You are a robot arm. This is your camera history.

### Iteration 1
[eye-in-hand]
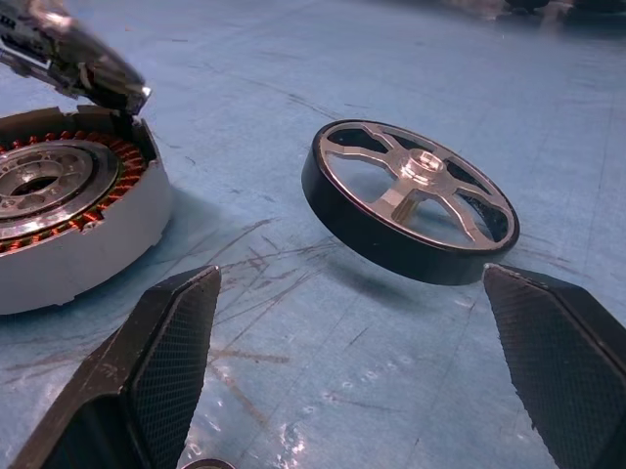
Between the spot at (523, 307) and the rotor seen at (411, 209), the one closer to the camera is the spot at (523, 307).

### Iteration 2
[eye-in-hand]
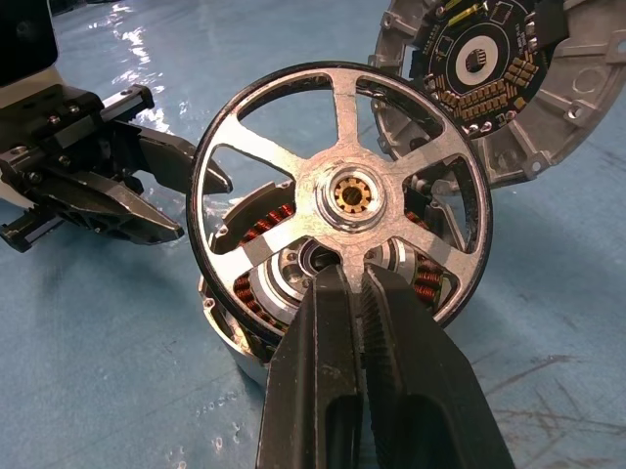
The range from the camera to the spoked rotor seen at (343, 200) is 3.9 inches.
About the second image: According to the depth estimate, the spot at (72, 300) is 7.6 inches from the camera.

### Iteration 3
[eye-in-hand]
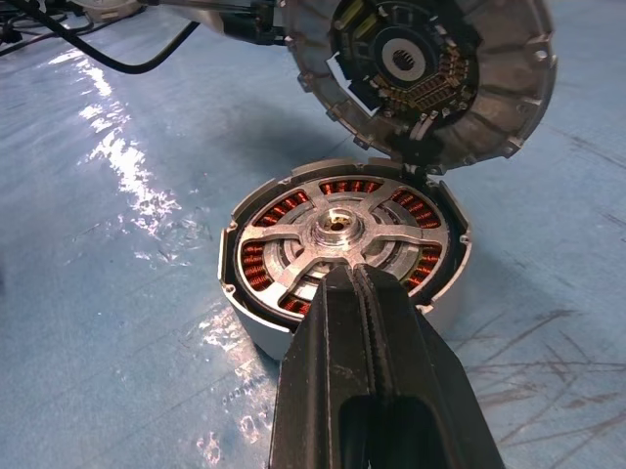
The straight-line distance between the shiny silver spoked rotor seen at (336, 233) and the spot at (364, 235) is 0.4 inches.
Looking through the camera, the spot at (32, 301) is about 8.0 inches away.
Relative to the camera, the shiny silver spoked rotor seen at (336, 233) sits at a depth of 5.7 inches.
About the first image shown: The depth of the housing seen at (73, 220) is 5.1 inches.
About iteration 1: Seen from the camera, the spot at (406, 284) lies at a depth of 5.8 inches.
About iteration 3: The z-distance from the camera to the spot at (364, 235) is 5.7 inches.
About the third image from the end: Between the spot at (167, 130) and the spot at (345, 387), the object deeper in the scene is the spot at (167, 130).
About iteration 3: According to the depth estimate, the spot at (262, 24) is 7.0 inches from the camera.
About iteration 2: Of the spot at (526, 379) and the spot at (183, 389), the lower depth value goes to the spot at (526, 379).
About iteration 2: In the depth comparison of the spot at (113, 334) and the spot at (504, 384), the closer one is the spot at (504, 384).
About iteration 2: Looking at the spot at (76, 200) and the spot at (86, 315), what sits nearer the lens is the spot at (76, 200).
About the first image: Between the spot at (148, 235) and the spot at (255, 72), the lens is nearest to the spot at (148, 235).
